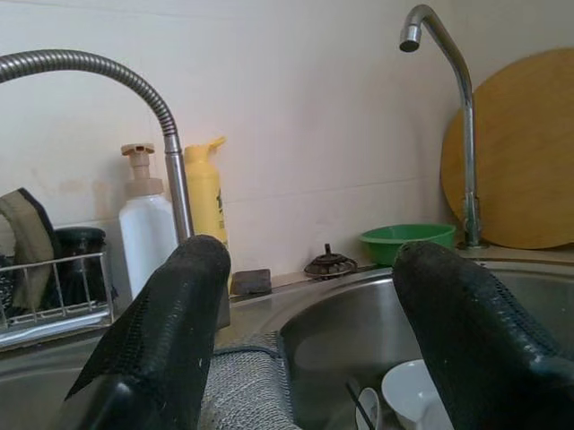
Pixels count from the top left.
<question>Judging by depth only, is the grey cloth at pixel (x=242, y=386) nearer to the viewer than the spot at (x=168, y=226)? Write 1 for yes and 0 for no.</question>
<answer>1</answer>
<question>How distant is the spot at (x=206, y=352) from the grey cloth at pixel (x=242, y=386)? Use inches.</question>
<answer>Roughly 8.2 inches.</answer>
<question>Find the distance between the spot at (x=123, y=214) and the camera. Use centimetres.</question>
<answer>The spot at (x=123, y=214) sits about 39.0 centimetres away.</answer>
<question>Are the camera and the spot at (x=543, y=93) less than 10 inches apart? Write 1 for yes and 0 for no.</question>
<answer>0</answer>
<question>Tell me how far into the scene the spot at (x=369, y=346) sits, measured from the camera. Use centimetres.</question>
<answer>46.6 centimetres.</answer>
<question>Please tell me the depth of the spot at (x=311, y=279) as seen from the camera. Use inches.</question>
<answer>20.2 inches, roughly.</answer>
